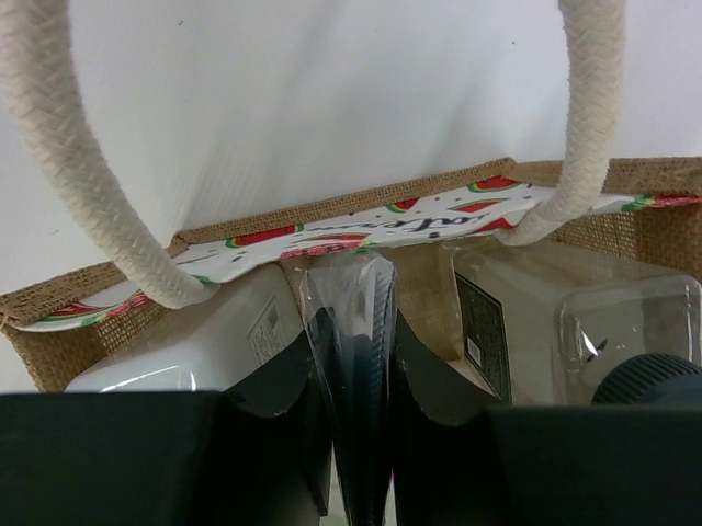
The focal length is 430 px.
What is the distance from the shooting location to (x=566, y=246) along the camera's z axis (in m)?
0.186

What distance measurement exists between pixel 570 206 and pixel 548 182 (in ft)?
0.323

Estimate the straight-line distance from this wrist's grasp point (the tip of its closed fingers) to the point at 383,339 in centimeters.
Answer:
4.9

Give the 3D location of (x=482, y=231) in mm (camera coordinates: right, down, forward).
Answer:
(40, -10, 136)

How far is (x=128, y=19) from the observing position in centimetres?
25.0

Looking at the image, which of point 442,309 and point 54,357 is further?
point 442,309

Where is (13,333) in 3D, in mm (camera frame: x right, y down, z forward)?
(-97, 20, 120)

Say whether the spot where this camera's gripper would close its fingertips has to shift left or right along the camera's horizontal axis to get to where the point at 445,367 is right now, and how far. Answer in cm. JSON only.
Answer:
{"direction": "right", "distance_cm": 1.8}

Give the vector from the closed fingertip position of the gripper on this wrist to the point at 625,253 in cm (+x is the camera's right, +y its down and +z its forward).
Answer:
(9.6, -2.3, 0.4)

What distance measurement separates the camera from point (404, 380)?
0.279ft

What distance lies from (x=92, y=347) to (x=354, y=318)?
3.77 inches

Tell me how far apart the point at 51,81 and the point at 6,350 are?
29.9 cm

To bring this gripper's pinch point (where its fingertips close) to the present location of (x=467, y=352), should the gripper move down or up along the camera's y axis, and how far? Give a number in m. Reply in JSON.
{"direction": "down", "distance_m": 0.030}

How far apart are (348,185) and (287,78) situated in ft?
0.242

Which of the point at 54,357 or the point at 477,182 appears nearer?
the point at 54,357

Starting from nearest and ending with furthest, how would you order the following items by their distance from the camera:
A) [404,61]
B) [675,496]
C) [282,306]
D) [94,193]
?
[675,496], [94,193], [282,306], [404,61]

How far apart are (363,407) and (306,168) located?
198mm

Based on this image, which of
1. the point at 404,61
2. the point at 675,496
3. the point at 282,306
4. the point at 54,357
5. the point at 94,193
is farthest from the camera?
the point at 404,61

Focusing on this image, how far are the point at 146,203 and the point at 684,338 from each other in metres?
0.275

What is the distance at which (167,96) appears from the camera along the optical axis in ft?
0.844

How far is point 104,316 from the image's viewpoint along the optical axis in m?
0.128

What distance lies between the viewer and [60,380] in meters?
0.127

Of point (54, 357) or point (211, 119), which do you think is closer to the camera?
point (54, 357)

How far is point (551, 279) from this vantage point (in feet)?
0.476

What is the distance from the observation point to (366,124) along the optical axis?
0.866ft

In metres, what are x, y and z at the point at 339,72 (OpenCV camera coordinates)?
(-0.010, -0.116, 0.259)

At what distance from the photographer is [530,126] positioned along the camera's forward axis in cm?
26.8
